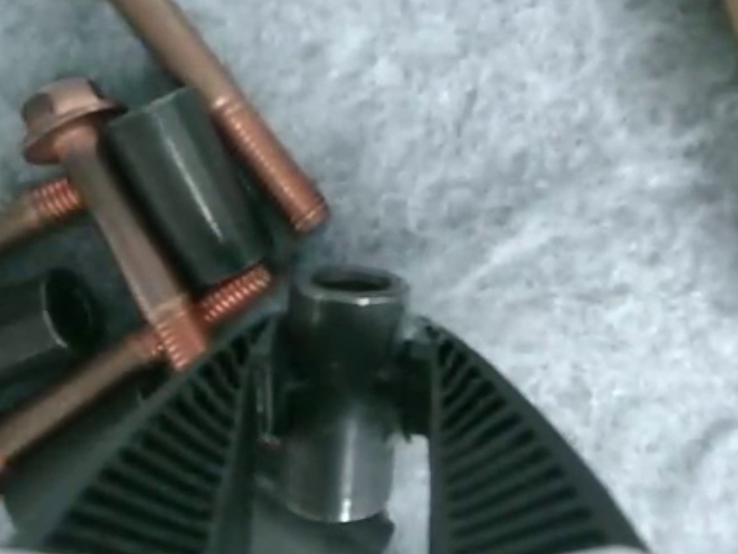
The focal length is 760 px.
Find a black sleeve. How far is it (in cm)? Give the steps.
Pixel: (188, 205)
Endpoints: (145, 105), (232, 273)
Apparent size = √((232 - 145)² + (273 - 105)²) = 189 px
Real size ≈ 3.3 cm
Distance from the camera = focal length · real size / apparent size = 760 · 3.3 / 189 = 13.3 cm
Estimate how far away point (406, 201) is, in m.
0.148
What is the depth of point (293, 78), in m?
0.153
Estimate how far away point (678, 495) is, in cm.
13.8
